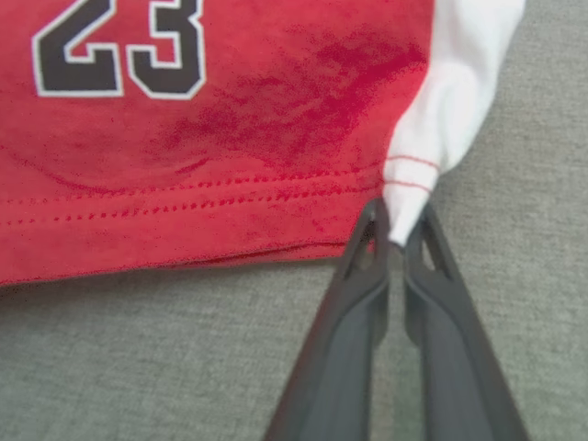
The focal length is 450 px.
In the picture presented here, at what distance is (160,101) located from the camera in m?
0.107

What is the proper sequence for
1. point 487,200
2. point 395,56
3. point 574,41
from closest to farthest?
1. point 395,56
2. point 487,200
3. point 574,41

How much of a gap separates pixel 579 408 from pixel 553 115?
9.4 cm

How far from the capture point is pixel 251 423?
10.7cm

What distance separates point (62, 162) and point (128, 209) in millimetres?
17

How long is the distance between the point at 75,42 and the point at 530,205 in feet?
0.392

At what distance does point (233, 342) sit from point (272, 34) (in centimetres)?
7.3

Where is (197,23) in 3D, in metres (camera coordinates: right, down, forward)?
(-0.021, -0.043, 0.101)

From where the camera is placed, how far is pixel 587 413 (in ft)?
0.296

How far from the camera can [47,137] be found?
112mm

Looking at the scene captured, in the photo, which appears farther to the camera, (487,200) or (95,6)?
(487,200)

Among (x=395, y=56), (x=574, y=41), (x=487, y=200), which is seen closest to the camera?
(x=395, y=56)

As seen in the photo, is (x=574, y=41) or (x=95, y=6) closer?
(x=95, y=6)

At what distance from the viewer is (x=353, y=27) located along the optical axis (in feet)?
0.317

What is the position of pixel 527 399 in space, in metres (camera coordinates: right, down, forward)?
(0.052, 0.041, 0.095)

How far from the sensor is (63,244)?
0.388 ft

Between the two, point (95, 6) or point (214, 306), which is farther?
point (214, 306)

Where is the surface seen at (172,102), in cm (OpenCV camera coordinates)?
(-2.7, -2.7, 10.7)

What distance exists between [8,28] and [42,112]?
19 mm

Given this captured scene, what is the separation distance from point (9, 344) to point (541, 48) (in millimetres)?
197

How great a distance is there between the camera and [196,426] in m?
0.110

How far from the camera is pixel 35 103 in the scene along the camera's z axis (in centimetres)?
10.9

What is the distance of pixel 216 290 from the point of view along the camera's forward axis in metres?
0.126
